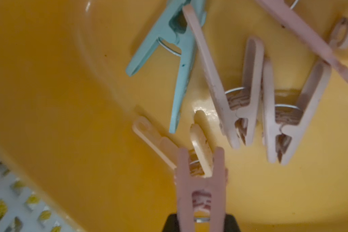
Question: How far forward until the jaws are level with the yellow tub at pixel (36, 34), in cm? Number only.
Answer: 4.0

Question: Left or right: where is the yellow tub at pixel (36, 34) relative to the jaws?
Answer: left

